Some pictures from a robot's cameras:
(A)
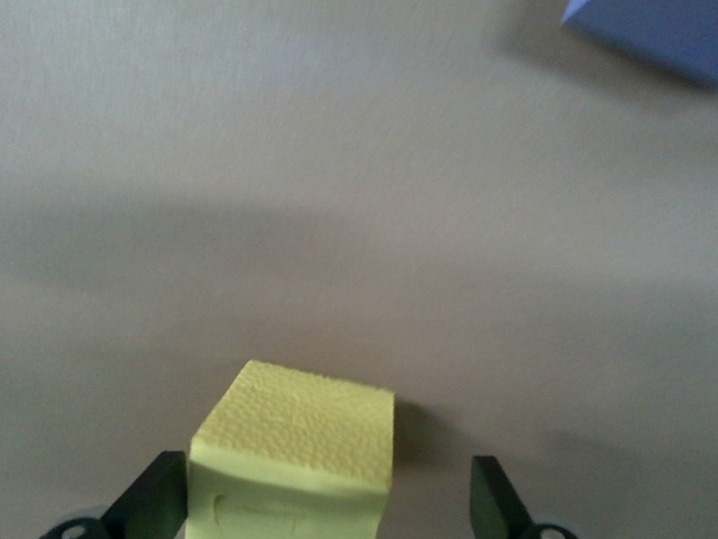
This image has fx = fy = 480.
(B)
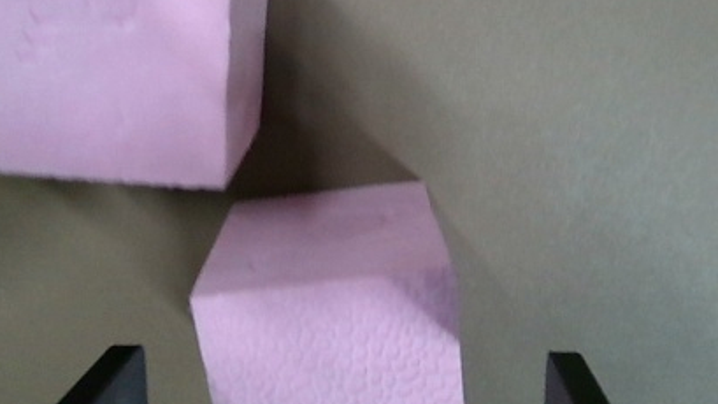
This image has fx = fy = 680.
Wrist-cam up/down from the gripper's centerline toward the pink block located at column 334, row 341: up
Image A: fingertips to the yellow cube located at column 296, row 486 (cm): 2.9
